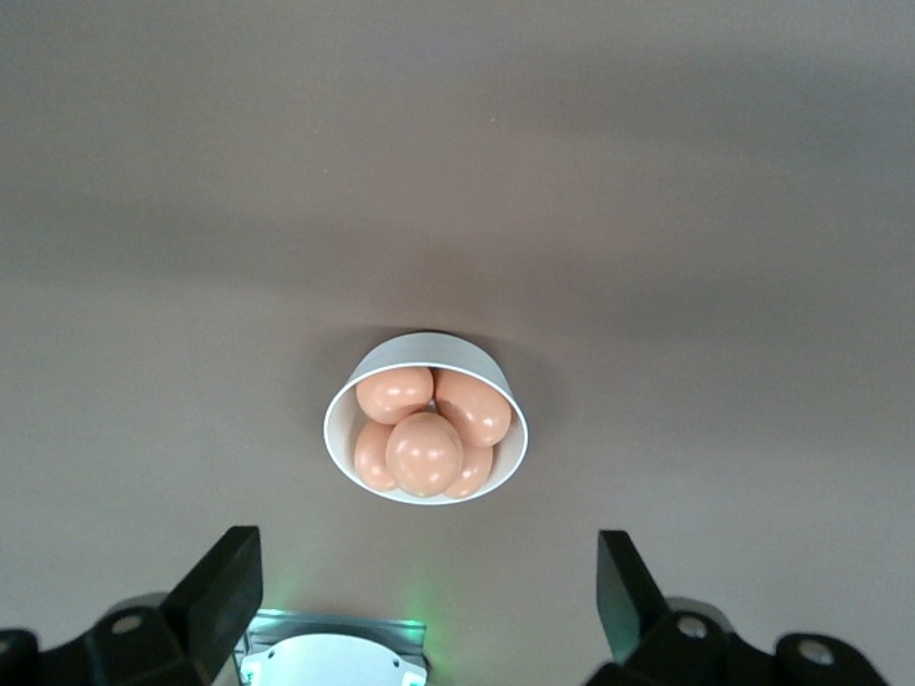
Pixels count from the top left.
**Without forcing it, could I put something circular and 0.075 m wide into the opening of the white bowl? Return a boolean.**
true

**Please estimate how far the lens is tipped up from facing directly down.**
approximately 37 degrees

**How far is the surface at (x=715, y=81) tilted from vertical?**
approximately 90 degrees

